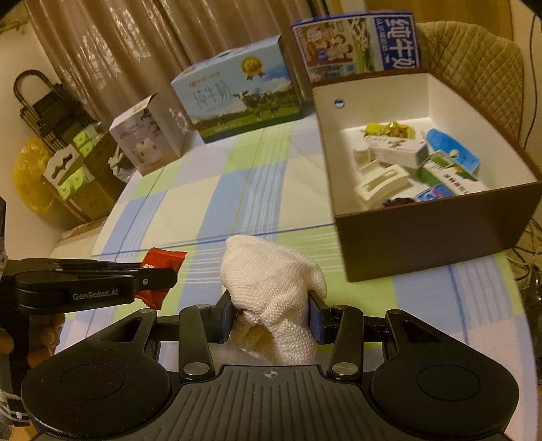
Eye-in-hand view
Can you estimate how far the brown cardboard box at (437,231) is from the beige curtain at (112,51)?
Approx. 74.6 inches
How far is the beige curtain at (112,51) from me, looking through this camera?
Approx. 42.5 inches
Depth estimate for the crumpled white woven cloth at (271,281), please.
Approx. 4.9 inches
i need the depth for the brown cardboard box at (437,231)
Approx. 8.0 inches
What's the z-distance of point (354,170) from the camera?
Approx. 15.6 inches
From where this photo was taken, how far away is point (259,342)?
Approx. 4.9 inches
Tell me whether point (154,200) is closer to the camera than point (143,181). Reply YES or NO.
YES
